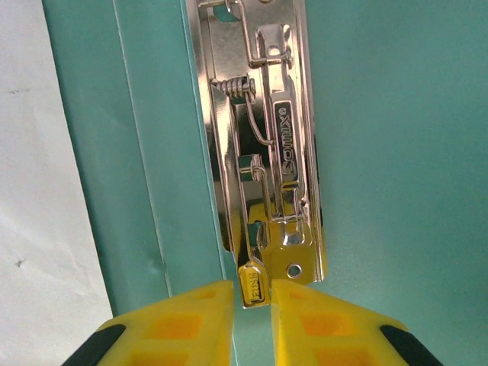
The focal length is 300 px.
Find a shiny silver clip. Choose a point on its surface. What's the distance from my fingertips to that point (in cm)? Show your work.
Where the fingertips would meet: pixel (251, 296), depth ≈ 9.3 cm
Shiny silver clip: pixel (249, 42), depth ≈ 8.6 cm
Forward = object depth - fingertip depth = 8.6 - 9.3 = -0.7 cm
Right of the fingertips ≈ -0.1 cm
Down from the fingertips ≈ -7.6 cm
Distance = √(forward² + right² + down²) = √((-0.7)² + (-0.1)² + (-7.6)²) = 7.6 cm
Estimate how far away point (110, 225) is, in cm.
9.9
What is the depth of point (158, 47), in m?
0.091
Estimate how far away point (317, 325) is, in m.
0.069
